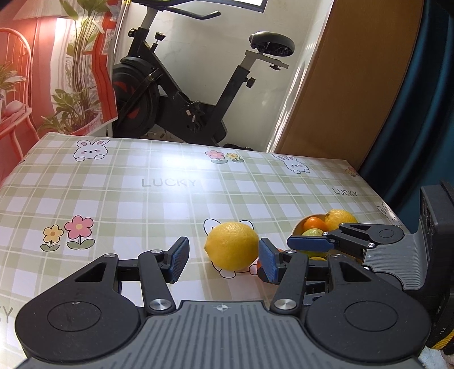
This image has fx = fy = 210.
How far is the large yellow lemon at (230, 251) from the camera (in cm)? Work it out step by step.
True size ≈ 5.3 cm
Edge pixels: (230, 270), (232, 222)
Size in the image = sqrt((232 - 230)^2 + (270 - 222)^2) = 48 px
Distance = focal length * true size / size in the image = 210 * 5.3 / 48 = 23.2 cm
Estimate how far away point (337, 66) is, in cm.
48.9
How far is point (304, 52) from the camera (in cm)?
83.4
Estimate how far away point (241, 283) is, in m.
0.23
